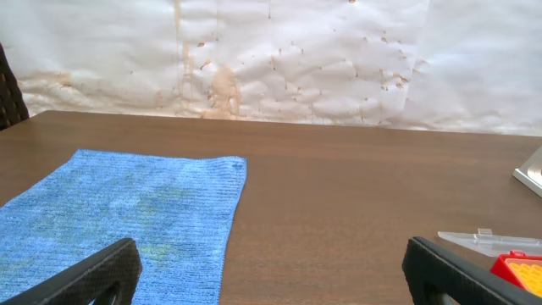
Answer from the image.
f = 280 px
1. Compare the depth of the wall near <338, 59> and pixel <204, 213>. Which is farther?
wall near <338, 59>
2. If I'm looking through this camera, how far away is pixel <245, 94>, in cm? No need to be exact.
60
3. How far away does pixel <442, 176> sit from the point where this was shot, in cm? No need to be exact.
45
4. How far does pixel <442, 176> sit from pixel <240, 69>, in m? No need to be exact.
0.43
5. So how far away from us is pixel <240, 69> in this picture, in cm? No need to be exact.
58
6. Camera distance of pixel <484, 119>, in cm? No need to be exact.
60
